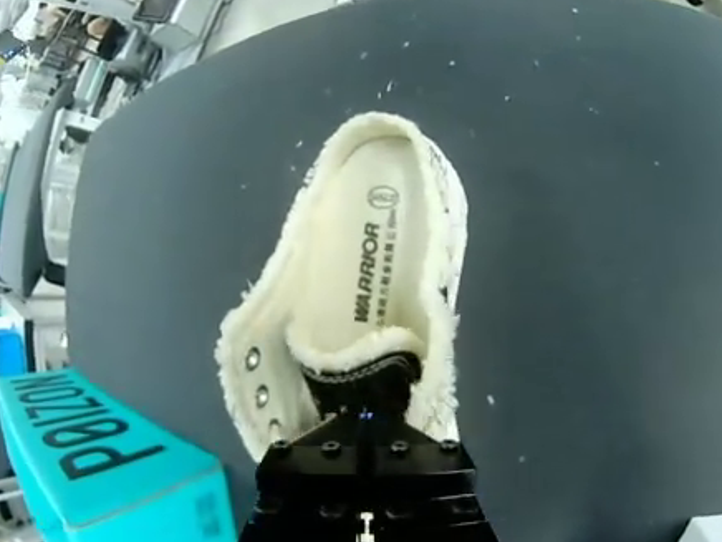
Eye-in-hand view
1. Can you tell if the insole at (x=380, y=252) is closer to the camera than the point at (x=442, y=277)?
no
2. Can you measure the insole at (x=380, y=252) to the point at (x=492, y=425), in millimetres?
112 millimetres
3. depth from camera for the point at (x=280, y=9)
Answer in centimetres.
128.1 centimetres
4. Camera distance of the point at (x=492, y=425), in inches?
6.7 inches
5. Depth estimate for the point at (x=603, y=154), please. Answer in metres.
0.152 metres
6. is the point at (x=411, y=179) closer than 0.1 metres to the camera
no
